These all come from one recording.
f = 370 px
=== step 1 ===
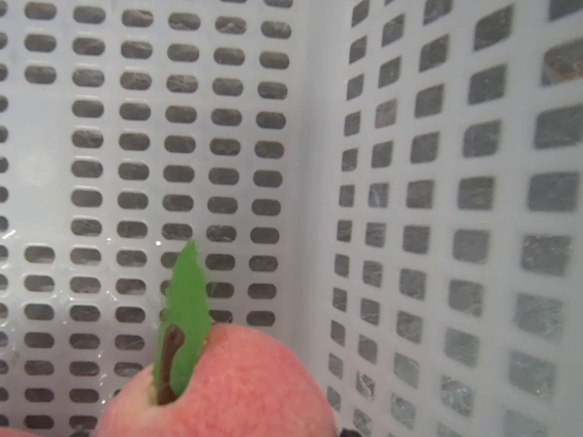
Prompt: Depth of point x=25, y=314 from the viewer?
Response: 11.3 cm

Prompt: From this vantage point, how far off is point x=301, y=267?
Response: 13.8 cm

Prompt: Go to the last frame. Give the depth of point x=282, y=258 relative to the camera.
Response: 13.7 cm

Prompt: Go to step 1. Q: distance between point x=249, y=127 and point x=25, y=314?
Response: 10.1 cm

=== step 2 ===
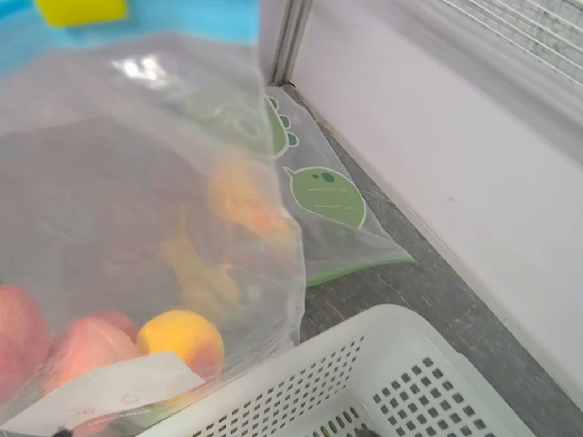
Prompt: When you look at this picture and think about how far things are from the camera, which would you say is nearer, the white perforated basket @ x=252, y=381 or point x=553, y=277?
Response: The white perforated basket @ x=252, y=381

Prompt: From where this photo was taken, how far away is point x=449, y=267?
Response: 55.5 cm

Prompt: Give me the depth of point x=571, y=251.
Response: 47.5 cm

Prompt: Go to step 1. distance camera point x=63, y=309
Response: 11.7 cm

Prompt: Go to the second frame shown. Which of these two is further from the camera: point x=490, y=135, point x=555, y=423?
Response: Point x=490, y=135

